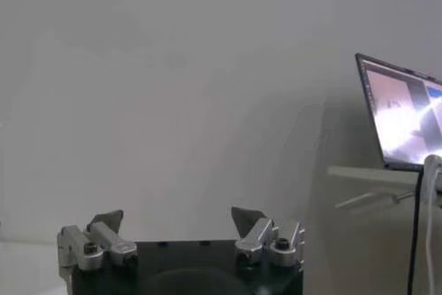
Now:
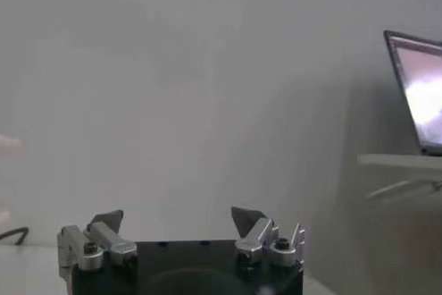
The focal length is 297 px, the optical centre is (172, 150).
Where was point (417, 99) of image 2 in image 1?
[383, 118]
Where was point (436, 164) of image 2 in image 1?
[395, 177]
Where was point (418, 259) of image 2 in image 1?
[380, 271]
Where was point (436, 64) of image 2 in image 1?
[400, 88]
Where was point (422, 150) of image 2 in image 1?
[385, 166]
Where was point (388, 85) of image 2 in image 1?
[357, 104]
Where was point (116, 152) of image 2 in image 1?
[95, 151]
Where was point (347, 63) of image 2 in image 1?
[322, 82]
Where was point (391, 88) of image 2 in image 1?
[360, 106]
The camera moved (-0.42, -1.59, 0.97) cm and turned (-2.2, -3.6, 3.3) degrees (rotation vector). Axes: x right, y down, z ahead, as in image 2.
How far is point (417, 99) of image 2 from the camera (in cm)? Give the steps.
In image 1: (383, 118)
Lens distortion: small
Without the rotation = (383, 118) rotated by (2.2, 3.6, -3.3) degrees = (411, 91)
Disparity in y = 91 − 99 = -8 px, too small to triangulate
Depth ≈ 54.3 cm
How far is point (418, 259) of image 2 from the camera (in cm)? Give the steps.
In image 1: (380, 271)
Lens distortion: small
Without the rotation = (380, 271) rotated by (2.2, 3.6, -3.3) degrees = (412, 250)
Disparity in y = 250 − 259 = -9 px, too small to triangulate
Depth ≈ 68.9 cm
